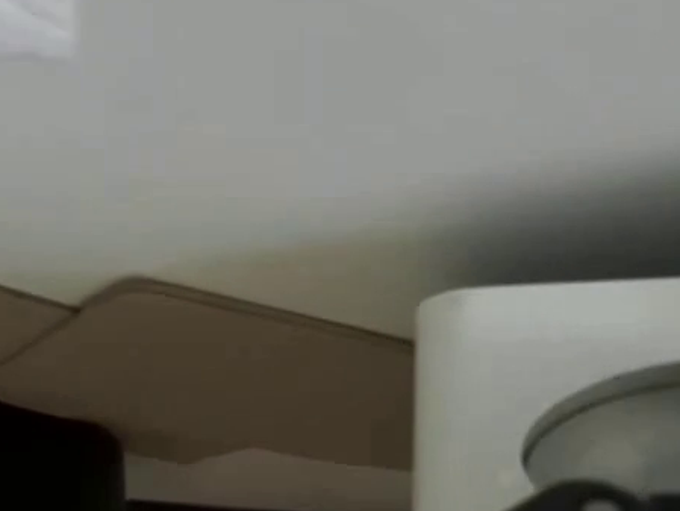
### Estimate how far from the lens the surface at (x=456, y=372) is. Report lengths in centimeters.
Depth: 17.4 centimeters.

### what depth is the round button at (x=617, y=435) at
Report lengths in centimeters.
15.9 centimeters.

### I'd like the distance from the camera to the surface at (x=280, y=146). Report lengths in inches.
The camera is 6.8 inches from the surface at (x=280, y=146).

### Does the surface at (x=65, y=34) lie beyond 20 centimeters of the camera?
no

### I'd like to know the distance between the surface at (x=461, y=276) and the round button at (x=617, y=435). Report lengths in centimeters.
approx 6.7 centimeters

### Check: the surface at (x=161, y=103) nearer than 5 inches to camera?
no

